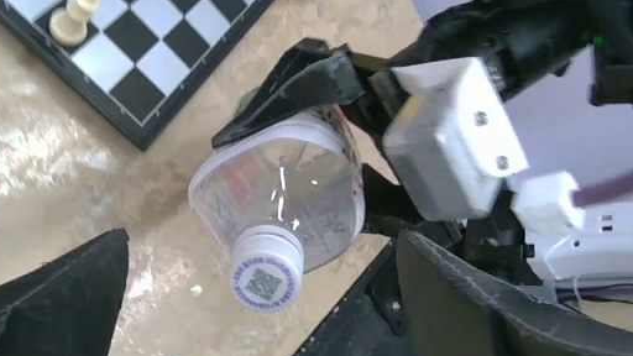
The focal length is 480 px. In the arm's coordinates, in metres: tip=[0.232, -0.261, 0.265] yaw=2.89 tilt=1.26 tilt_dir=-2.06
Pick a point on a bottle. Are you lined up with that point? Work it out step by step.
Bottle: at (277, 195)
Going straight down, the gripper lands at: (62, 289)
Offset right in the image ≈ 0.045 m
Offset up in the image ≈ 0.032 m
Image right, in the arm's axes = (cos(yaw), sin(yaw)) = (cos(2.89), sin(2.89)) = (-0.969, 0.249)
Image up, in the arm's axes = (-sin(yaw), cos(yaw)) = (-0.249, -0.969)
Move = offset right × image right + offset up × image up = 0.045 × (-0.969, 0.249) + 0.032 × (-0.249, -0.969) = (-0.052, -0.020) m
Goal = tip + move = (0.232, -0.261) + (-0.052, -0.020) = (0.180, -0.281) m
Length of the move = √((-0.052)² + (-0.020)²) = 0.056 m
Lined up (within 0.02 m)? 0.056 ≥ 0.02, so no
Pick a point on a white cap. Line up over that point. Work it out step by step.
White cap: at (267, 267)
Going straight down, the gripper lands at: (62, 289)
Offset right in the image ≈ 0.027 m
Offset up in the image ≈ -0.003 m
Image right, in the arm's axes = (cos(yaw), sin(yaw)) = (cos(2.89), sin(2.89)) = (-0.969, 0.249)
Image up, in the arm's axes = (-sin(yaw), cos(yaw)) = (-0.249, -0.969)
Move = offset right × image right + offset up × image up = 0.027 × (-0.969, 0.249) + (-0.003) × (-0.249, -0.969) = (-0.025, 0.010) m
Goal = tip + move = (0.232, -0.261) + (-0.025, 0.010) = (0.207, -0.251) m
Length of the move = √((-0.025)² + 0.010²) = 0.027 m
Already lined up (within 0.02 m)? 0.027 ≥ 0.02, so no
